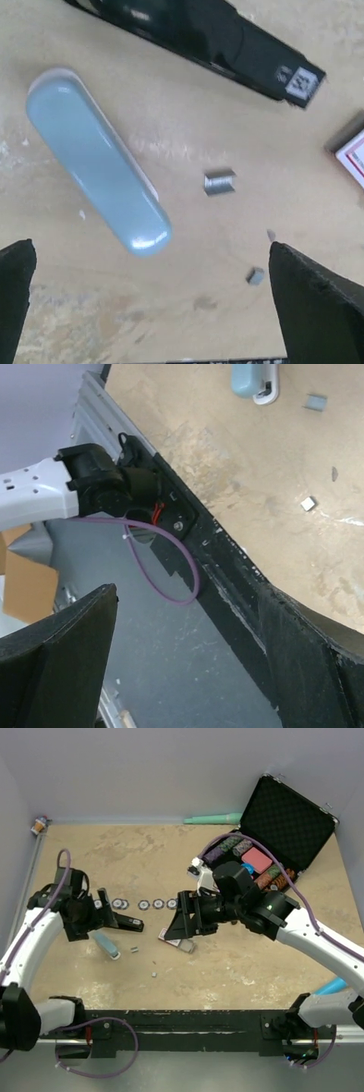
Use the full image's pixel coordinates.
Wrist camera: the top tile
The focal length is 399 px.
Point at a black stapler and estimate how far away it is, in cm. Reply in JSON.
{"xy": [190, 23], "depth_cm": 15.3}
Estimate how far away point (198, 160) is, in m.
0.259
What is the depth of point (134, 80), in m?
0.223
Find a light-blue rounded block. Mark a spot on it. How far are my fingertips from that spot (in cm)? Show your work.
Where the fingertips would meet: pixel (151, 248), depth: about 14.8 cm
Light-blue rounded block: pixel (93, 171), depth: about 19.4 cm
Ahead = object depth - fingertip depth = 19.4 - 14.8 = 4.6 cm
Right of the fingertips: about -3.1 cm
Down from the fingertips: about -3.0 cm
Total distance = sqrt(ahead^2 + right^2 + down^2) = sqrt(4.6^2 + (-3.1)^2 + (-3.0)^2) = 6.3 cm
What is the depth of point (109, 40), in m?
0.209
